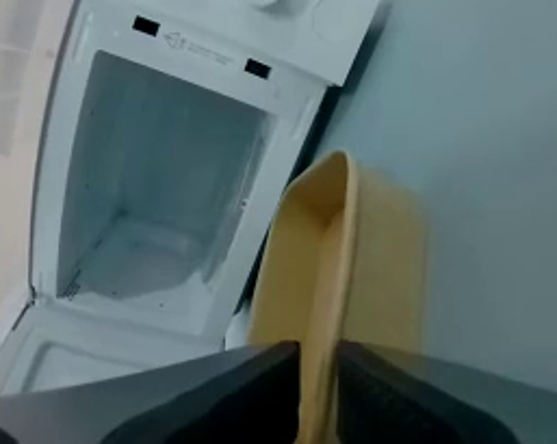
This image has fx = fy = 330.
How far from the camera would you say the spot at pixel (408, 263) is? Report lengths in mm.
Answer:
130 millimeters
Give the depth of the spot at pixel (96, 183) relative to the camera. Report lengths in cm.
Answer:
44.1 centimeters
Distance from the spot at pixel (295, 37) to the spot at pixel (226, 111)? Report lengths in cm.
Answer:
31.6 centimeters
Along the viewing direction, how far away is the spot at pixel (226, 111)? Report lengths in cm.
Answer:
52.8 centimeters
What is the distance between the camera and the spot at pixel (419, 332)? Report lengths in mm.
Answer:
128 millimeters
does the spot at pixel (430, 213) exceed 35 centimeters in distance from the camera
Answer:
no
